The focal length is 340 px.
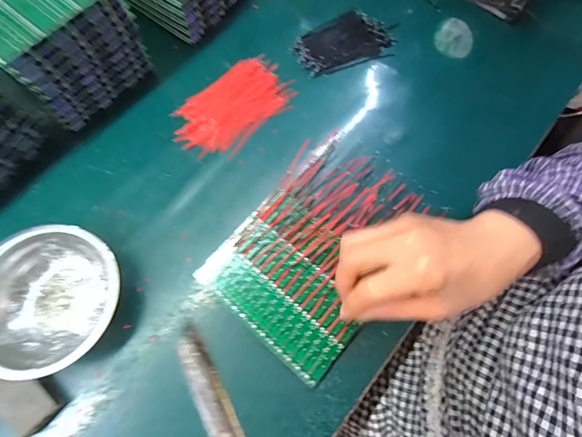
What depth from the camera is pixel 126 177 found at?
0.372m

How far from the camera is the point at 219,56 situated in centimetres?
42.8

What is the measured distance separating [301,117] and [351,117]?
0.060 metres

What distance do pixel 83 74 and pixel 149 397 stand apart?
12.80 inches

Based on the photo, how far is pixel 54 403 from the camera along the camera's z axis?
286 mm

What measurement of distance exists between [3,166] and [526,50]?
0.653 metres

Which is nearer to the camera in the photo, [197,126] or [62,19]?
[62,19]

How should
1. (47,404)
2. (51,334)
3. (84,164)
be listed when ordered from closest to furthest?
(47,404) → (51,334) → (84,164)

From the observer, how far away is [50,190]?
1.204 feet

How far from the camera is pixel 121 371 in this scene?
0.310 m

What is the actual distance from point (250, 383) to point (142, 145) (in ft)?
0.926

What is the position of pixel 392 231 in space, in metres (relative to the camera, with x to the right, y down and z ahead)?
(0.076, 0.010, 0.250)

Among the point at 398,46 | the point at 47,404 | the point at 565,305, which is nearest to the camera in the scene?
the point at 565,305

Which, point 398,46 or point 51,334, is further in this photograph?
point 398,46

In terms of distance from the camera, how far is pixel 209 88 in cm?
40.5

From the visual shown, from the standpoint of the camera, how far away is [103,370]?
0.311m

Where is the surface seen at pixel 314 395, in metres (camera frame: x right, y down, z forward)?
(0.021, 0.161, 0.304)

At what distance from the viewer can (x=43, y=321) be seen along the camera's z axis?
1.053ft

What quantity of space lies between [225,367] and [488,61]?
53.3cm

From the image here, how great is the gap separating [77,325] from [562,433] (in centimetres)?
39.4

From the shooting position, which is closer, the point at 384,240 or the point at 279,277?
the point at 384,240

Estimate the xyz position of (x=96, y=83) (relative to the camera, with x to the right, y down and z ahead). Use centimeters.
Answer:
(-21.3, -14.8, 36.6)

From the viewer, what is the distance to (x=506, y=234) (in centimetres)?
25.7
